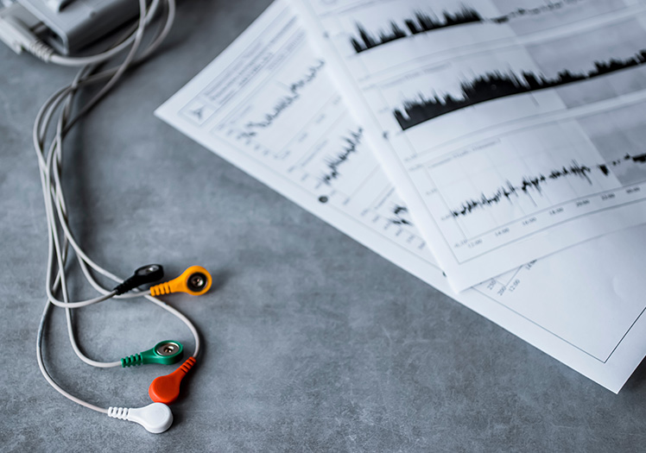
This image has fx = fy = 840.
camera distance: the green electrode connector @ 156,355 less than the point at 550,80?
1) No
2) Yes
2)
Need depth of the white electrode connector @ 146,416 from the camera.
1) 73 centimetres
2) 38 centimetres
2)
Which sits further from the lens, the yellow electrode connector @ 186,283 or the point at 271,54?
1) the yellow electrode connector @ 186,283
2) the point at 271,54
2)
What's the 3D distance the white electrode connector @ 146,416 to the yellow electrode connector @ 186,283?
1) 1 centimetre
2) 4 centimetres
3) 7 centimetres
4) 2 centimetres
3)
